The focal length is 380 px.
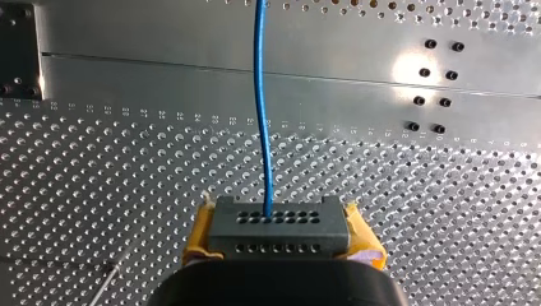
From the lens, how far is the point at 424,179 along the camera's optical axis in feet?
1.51

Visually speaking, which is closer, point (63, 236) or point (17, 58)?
point (17, 58)

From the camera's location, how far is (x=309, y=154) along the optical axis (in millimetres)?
453

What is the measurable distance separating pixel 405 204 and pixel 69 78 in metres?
0.41

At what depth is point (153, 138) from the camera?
1.453 feet

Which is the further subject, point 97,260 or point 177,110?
point 97,260

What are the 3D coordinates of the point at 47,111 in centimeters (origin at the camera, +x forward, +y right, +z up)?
(43.3, -25.2, 5.9)

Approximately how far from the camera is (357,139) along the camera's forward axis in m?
0.45

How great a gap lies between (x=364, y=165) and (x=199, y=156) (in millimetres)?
195

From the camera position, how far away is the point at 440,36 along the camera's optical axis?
0.41m

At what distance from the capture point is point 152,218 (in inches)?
18.65

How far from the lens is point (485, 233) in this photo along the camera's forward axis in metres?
0.48

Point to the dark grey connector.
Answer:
(280, 219)

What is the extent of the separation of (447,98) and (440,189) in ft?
0.36

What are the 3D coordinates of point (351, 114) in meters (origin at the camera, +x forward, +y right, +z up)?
(0.437, 0.090, 0.057)

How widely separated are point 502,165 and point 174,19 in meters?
0.41

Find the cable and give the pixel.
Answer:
(259,96)

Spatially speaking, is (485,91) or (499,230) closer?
(485,91)

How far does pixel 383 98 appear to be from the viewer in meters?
0.43
